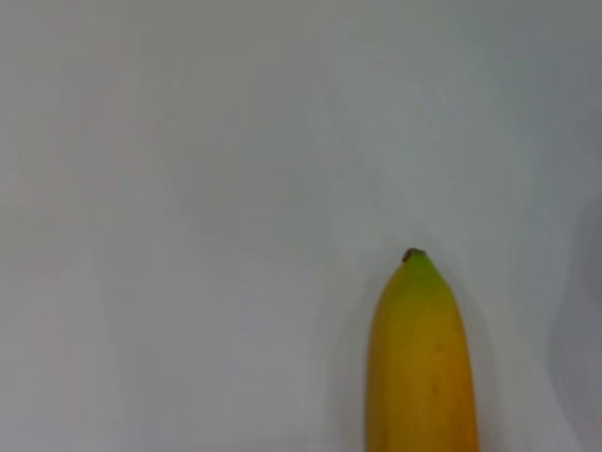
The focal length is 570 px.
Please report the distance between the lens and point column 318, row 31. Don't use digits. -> twenty-seven centimetres
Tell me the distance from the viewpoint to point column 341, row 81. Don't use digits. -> twenty-six centimetres
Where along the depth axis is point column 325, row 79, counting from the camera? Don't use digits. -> twenty-six centimetres
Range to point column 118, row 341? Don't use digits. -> twenty-three centimetres
